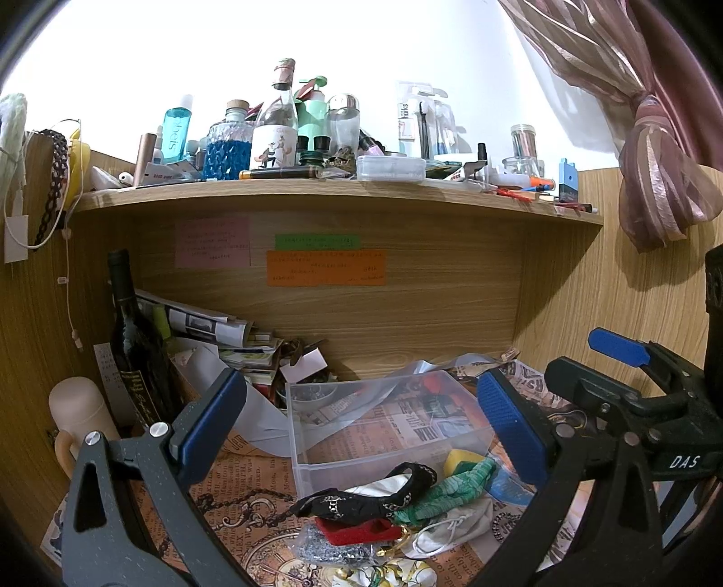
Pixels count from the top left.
The depth at the point at (542, 89) is 15.9 inches.
The extra depth of the point at (533, 322) over the point at (193, 430) is 17.3 inches.
The range from the camera to the point at (425, 255) is 19.7 inches.
Measured from the camera, the point at (194, 259) is 16.7 inches away.
